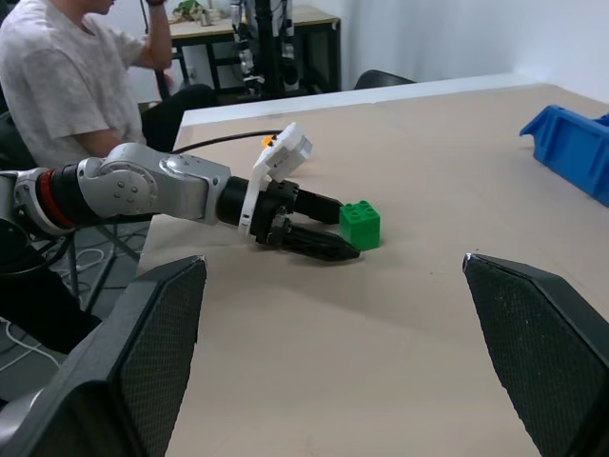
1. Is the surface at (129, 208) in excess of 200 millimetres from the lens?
Yes.
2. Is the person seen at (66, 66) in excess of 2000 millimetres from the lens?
No.
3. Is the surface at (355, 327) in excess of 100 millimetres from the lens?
Yes.
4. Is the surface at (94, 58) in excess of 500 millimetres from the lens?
Yes.
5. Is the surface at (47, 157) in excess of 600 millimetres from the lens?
Yes.
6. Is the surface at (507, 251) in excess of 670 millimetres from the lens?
No.
